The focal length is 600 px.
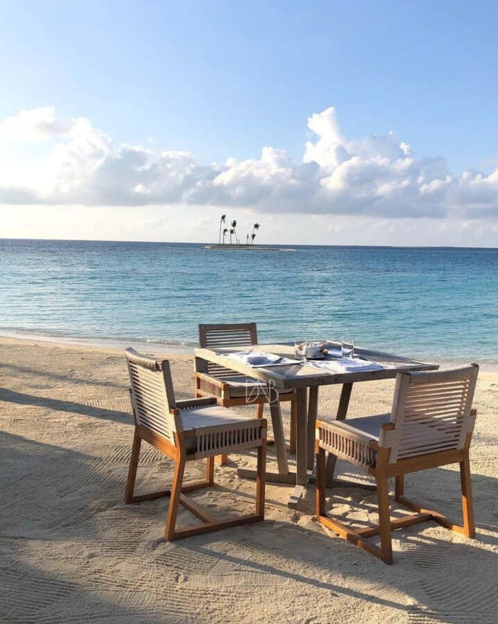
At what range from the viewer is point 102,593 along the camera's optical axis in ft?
8.82

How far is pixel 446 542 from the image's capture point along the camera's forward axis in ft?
11.0

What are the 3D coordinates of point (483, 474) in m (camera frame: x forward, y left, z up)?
(4.43, -1.73, -1.20)

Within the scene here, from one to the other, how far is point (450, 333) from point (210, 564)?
15416 mm

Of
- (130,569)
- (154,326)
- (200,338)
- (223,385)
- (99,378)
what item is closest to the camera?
(130,569)

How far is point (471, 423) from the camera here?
3411 millimetres

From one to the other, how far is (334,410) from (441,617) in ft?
12.0

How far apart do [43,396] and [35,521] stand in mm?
3261

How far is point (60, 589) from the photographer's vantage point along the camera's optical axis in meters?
2.71

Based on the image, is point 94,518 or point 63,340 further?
point 63,340

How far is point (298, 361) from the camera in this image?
4.01 metres

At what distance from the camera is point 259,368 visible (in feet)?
12.3

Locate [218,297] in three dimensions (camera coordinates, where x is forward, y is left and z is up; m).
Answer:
(27.72, 1.43, 0.69)

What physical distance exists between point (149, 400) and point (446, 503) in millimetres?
2070

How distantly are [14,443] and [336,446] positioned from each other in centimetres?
274

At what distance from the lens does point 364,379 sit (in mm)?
3686

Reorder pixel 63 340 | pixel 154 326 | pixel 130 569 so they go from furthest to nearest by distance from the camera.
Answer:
pixel 154 326 → pixel 63 340 → pixel 130 569

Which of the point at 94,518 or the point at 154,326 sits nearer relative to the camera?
the point at 94,518

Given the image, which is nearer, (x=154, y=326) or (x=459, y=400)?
(x=459, y=400)

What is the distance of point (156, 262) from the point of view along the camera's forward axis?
59.2 metres

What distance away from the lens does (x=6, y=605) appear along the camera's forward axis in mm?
2570

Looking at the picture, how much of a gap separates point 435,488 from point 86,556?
96.8 inches

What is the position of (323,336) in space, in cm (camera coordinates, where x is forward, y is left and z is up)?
(1679, -209, -68)
